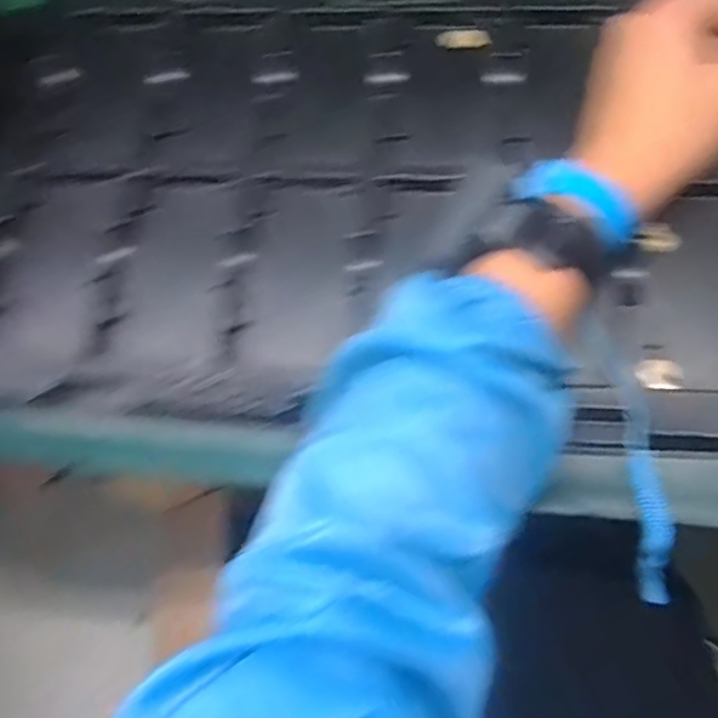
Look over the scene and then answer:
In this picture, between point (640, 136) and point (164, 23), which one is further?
point (164, 23)

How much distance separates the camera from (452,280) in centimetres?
34.3

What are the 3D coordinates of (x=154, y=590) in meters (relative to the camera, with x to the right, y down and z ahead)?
(-0.353, 0.403, 1.331)

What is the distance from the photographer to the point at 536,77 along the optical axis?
0.436 m

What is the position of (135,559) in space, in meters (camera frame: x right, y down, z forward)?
(-0.384, 0.346, 1.317)

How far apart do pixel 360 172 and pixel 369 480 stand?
0.226 meters

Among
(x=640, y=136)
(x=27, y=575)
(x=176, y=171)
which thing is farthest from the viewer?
(x=27, y=575)

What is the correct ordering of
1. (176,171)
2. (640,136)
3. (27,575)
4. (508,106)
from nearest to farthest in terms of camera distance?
(640,136) < (508,106) < (176,171) < (27,575)

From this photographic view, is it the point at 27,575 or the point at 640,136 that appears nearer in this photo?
the point at 640,136

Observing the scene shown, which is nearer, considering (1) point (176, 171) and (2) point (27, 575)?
(1) point (176, 171)

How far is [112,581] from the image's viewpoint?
1.297 meters

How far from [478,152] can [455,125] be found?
0.028 meters

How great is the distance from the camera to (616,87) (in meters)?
0.361

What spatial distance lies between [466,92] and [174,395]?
272 millimetres

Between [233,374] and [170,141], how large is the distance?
18.0 centimetres

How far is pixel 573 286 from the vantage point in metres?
0.335

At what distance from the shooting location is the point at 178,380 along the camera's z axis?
1.420 feet

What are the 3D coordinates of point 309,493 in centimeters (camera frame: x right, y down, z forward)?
(-2.0, 5.8, 31.7)

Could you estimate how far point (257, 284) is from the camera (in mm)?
439

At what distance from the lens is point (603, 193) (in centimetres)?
33.9

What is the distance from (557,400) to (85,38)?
1.415ft

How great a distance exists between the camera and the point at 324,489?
0.312m

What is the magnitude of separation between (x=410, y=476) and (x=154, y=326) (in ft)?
0.717
